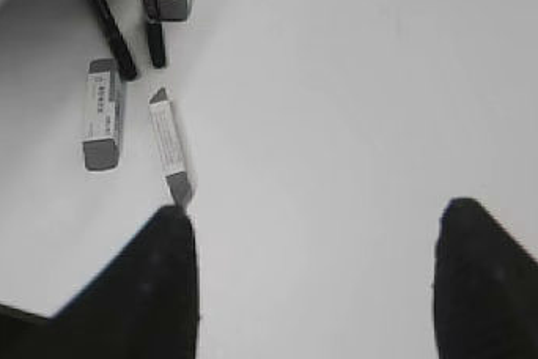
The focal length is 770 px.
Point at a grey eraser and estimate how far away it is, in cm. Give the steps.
Pixel: (106, 88)
Opposite edges: (84, 114), (122, 116)
Size in pixels = sqrt((122 - 84)^2 + (116 - 114)^2) = 38 px
Actual size: about 1.8 cm
Distance = focal length * actual size / size in pixels = 770 * 1.8 / 38 = 36.5 cm
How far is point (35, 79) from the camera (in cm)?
40.7
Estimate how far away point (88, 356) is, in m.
0.077
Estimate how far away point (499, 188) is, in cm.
36.4
